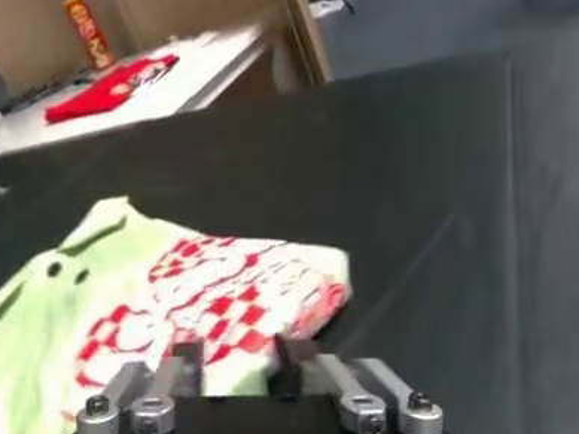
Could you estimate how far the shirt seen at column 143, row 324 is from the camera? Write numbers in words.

Twenty-six centimetres

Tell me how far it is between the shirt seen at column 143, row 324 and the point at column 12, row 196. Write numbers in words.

Fifty-five centimetres

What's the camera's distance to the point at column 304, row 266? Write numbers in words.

Twenty-seven centimetres

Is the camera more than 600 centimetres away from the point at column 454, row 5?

No

